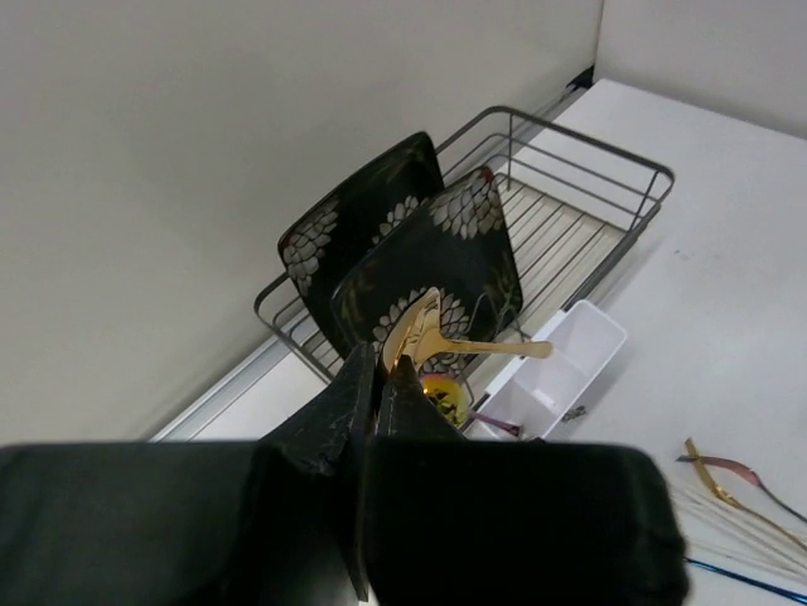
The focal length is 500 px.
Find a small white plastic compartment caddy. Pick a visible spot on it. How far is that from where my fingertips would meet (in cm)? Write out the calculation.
Where the fingertips would meet: at (383, 363), depth ≈ 14.9 cm
Small white plastic compartment caddy: at (534, 392), depth ≈ 41.3 cm
Forward = object depth - fingertip depth = 41.3 - 14.9 = 26.4 cm
Right of the fingertips ≈ 11.5 cm
Down from the fingertips ≈ 5.4 cm
Distance = √(forward² + right² + down²) = √(26.4² + 11.5² + 5.4²) = 29.3 cm
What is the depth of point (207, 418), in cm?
60.6
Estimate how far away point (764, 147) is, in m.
0.70
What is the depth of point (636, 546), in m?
0.03
